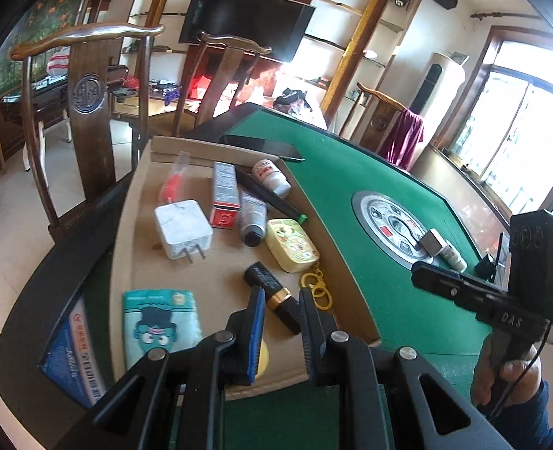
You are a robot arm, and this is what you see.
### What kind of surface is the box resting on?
It is on a green-topped table with a dark rim.

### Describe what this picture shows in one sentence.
A black gripper reaches over a shallow cardboard box of small household items on a green-topped table, with wooden chairs around it and a hand holding another black device at the right.

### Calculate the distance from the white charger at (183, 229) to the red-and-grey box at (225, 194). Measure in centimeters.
6.7 cm

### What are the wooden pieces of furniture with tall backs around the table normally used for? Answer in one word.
Sitting

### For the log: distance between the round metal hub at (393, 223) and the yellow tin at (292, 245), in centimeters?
27.8 cm

